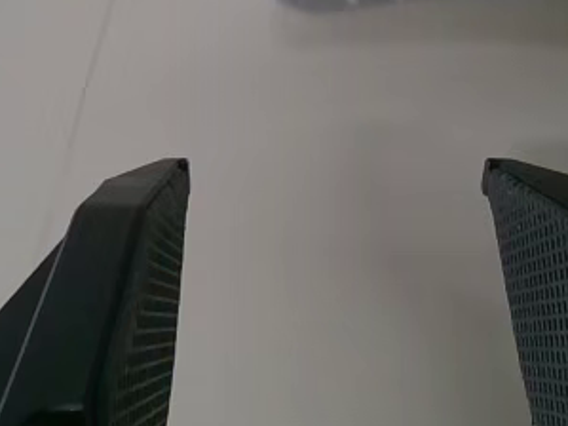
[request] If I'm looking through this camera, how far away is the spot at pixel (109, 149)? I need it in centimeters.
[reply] about 23.6 centimeters
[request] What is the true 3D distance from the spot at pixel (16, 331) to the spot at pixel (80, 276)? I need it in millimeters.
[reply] about 7 millimeters
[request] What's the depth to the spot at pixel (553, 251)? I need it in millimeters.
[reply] about 84 millimeters
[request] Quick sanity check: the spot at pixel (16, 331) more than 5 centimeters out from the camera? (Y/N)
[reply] Y
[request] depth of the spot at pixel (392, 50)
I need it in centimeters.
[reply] about 14.5 centimeters
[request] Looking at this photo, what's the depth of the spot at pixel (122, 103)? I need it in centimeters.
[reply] about 23.4 centimeters
